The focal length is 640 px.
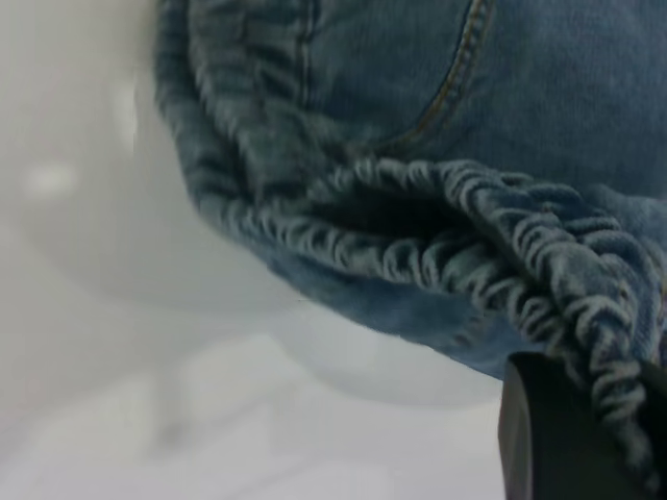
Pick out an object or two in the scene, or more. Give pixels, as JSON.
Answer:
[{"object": "waistband", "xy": [500, 251]}]

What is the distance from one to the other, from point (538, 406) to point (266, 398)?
24.8 cm

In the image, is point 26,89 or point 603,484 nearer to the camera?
point 603,484

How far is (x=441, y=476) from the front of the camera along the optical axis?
0.399 meters

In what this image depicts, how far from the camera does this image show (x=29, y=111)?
0.266 meters

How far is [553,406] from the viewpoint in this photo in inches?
4.10

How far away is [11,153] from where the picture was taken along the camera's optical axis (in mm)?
267

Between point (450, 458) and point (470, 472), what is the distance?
2.1 cm

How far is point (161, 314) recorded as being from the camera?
1.000ft

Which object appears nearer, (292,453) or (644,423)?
(644,423)

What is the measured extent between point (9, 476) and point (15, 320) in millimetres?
73

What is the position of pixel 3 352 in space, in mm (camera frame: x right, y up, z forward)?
(-146, -41, 279)

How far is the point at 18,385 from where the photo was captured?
0.932ft

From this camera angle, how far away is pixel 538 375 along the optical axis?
11.5cm

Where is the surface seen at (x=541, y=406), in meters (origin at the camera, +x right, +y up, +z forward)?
(0.033, -0.024, 0.104)

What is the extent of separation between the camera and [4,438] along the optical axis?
286 millimetres

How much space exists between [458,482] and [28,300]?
27.4 centimetres
